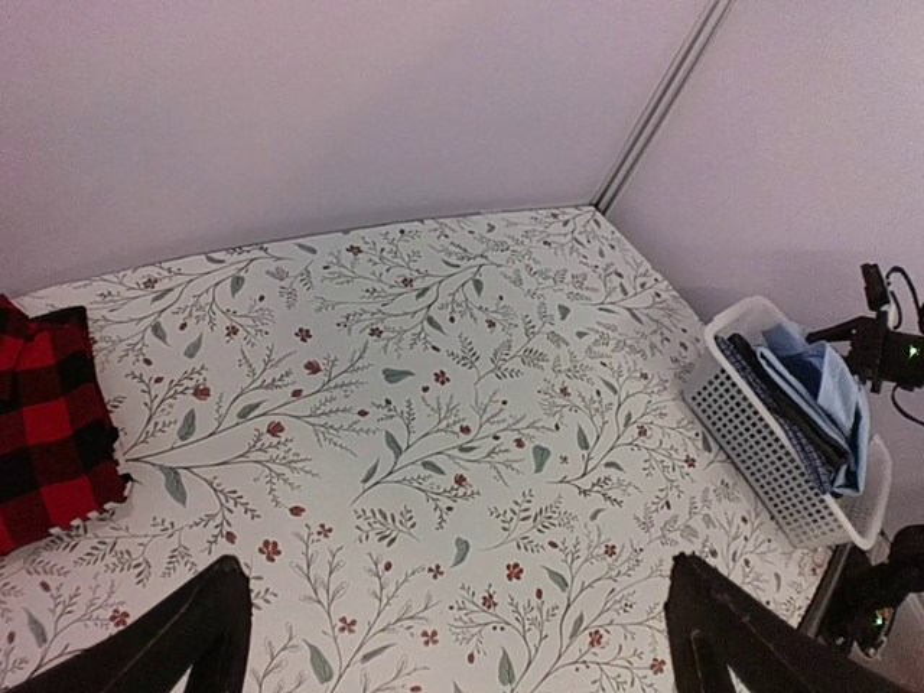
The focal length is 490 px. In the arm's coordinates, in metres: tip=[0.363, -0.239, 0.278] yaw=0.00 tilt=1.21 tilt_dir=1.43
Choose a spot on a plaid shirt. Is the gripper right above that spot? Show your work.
Plaid shirt: at (59, 469)
Where the gripper would land: (324, 662)
Gap right in the image ≈ -0.215 m
Gap up in the image ≈ 0.083 m
Image right, in the arm's axes = (cos(yaw), sin(yaw)) = (cos(0.00), sin(0.00)) = (1.000, 0.000)
Image up, in the arm's axes = (-sin(yaw), cos(yaw)) = (0.000, 1.000)
Move = gap right * image right + gap up * image up = -0.215 * (1.000, 0.000) + 0.083 * (0.000, 1.000) = (-0.215, 0.083) m
Target = tip + move = (0.363, -0.239) + (-0.215, 0.083) = (0.148, -0.156) m
Distance to move = sqrt((-0.215)^2 + 0.083^2) = 0.230 m
Lined up (within 0.02 m)? 0.230 >= 0.02, so no
